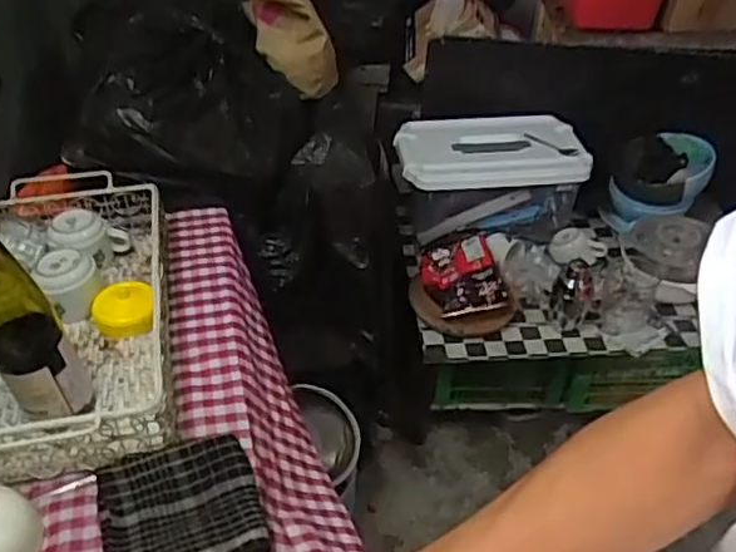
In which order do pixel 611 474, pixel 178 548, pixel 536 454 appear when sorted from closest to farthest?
1. pixel 611 474
2. pixel 178 548
3. pixel 536 454

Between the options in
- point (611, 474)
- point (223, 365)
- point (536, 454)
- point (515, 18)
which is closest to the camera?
point (611, 474)

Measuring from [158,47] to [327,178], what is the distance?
31.6cm

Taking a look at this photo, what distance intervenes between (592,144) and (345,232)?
2.293ft

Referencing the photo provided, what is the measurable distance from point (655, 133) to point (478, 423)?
0.736 meters

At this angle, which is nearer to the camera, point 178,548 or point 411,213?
point 178,548

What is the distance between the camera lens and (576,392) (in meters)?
1.534

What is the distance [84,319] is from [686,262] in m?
1.078

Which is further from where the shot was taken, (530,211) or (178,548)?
(530,211)

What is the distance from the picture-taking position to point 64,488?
695mm

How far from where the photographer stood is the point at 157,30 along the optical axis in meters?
1.061

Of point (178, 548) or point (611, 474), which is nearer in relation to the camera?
point (611, 474)

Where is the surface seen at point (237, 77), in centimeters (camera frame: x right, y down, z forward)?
(-20.2, -30.7, 110.3)

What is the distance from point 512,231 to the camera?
150.5 centimetres

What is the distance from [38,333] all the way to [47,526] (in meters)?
0.184

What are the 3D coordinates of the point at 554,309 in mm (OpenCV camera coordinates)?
(347, 62, 1360)

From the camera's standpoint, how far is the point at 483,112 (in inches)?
60.48

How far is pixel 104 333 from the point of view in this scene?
2.731 feet

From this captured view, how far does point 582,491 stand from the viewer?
0.399m

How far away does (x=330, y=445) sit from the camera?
143.4 centimetres

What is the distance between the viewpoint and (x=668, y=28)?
1645 millimetres

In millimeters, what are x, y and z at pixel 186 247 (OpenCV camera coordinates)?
(-245, -38, 959)

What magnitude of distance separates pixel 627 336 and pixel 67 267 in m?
1.000
